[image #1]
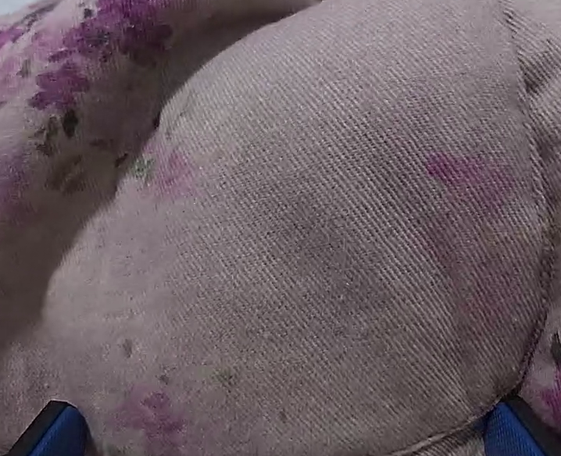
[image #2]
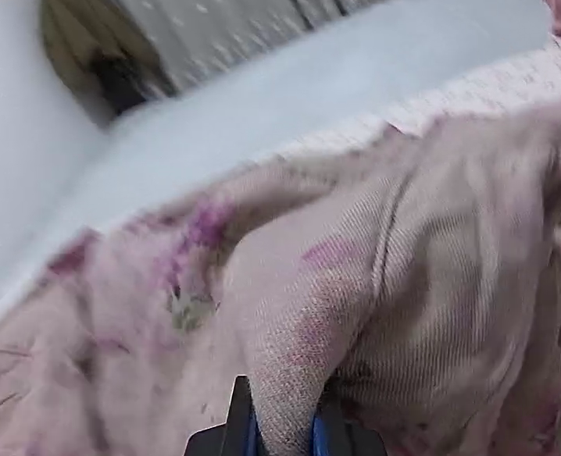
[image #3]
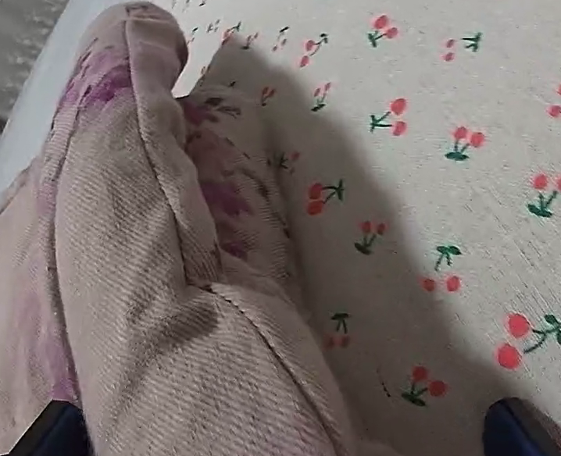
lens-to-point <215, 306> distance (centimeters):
9
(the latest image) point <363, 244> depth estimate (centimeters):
13
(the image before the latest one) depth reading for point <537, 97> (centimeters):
41
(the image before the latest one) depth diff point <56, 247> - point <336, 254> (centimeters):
80
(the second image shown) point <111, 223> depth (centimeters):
82
